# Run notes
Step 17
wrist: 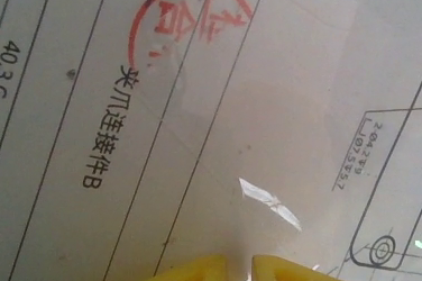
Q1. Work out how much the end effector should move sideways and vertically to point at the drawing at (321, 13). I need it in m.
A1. 0.016 m right; 0.052 m up.

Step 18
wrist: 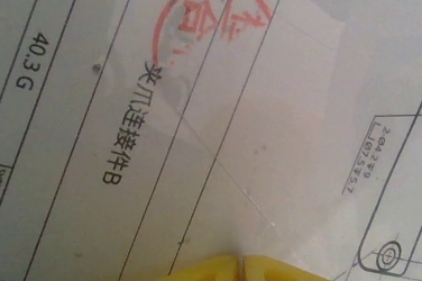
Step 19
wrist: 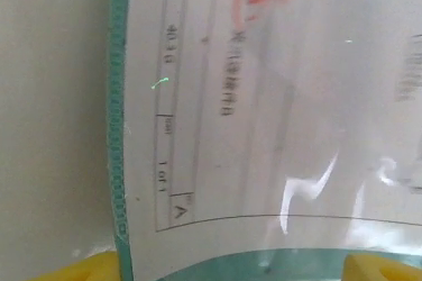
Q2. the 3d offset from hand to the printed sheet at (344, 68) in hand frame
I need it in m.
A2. 0.030 m right; 0.029 m up; 0.048 m forward.

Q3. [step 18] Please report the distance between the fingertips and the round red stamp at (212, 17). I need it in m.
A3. Approx. 0.054 m.

